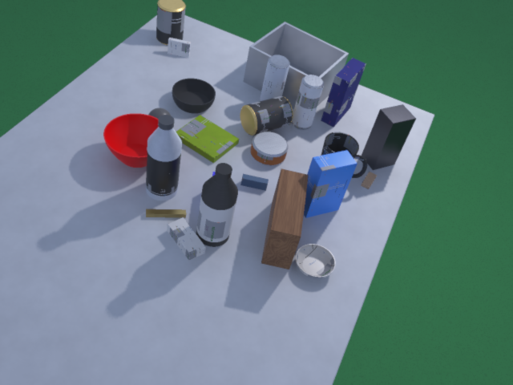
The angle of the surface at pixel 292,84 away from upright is 0°.
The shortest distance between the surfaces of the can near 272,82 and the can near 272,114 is 1 centimetre.
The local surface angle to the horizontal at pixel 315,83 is 3°.
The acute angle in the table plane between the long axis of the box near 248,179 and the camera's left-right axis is 8°.
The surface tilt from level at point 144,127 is 63°.
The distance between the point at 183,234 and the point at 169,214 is 7 centimetres.
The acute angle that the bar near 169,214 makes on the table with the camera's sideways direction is 7°.
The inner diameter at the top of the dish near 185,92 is 10 centimetres.
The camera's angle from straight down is 44°.
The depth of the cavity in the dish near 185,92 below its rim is 3 centimetres.
